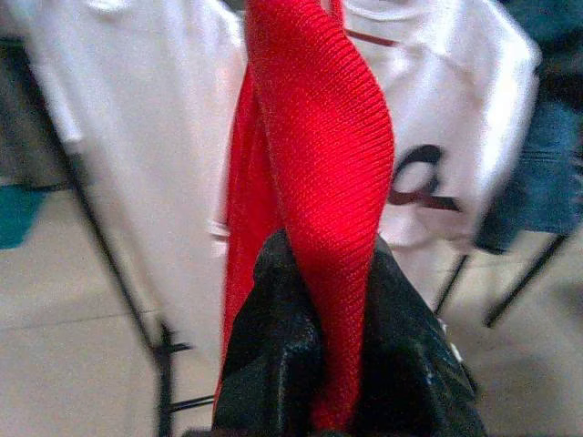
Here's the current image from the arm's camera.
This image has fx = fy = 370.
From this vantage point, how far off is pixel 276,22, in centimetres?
The depth is 6.4 cm.
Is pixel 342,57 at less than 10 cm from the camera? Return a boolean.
True
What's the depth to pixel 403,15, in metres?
Pixel 403,15 sits about 0.414 m away.
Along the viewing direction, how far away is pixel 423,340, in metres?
Looks like 0.056 m.
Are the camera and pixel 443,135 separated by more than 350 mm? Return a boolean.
True
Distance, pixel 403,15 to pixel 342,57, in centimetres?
Straight line: 42.7 cm.
